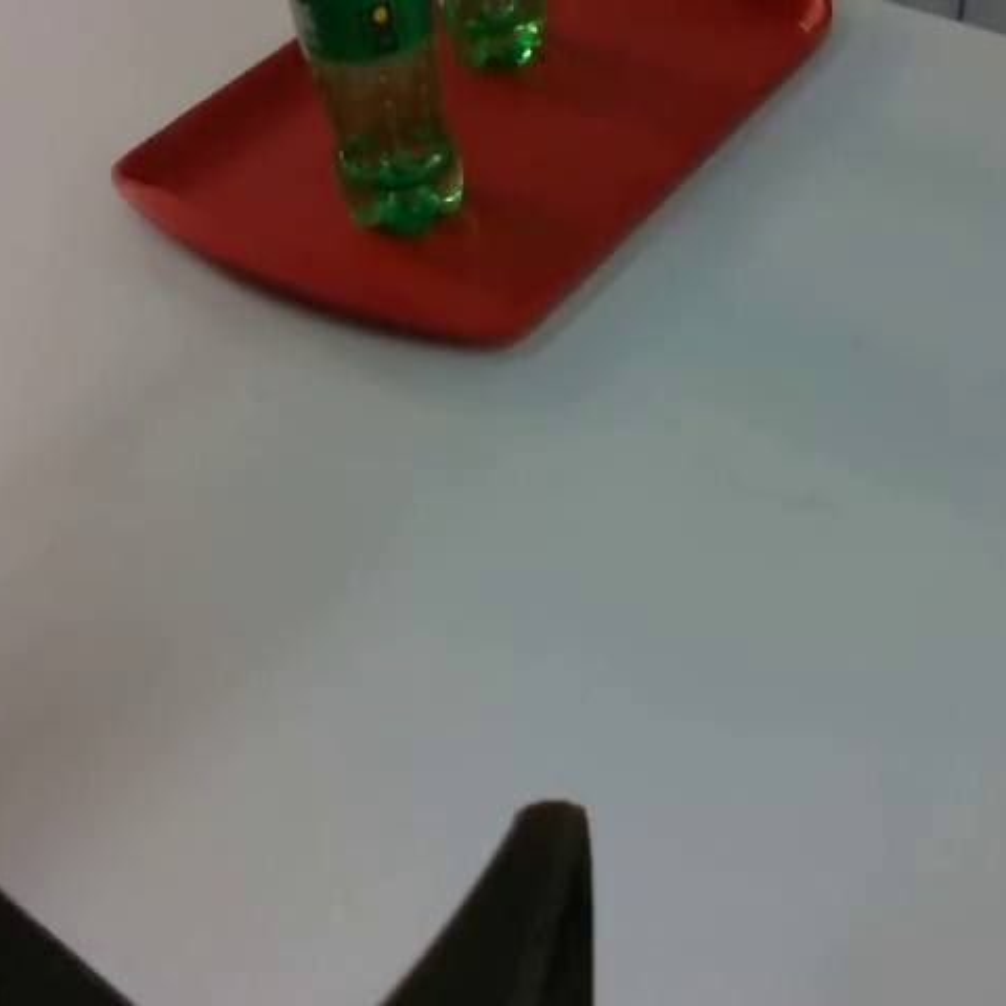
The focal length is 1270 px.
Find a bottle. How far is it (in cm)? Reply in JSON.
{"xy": [495, 32], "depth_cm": 71.5}
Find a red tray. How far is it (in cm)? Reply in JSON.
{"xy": [575, 141], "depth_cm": 68.9}
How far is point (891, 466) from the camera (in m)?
0.532
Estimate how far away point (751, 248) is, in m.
0.630
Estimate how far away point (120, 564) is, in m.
0.514
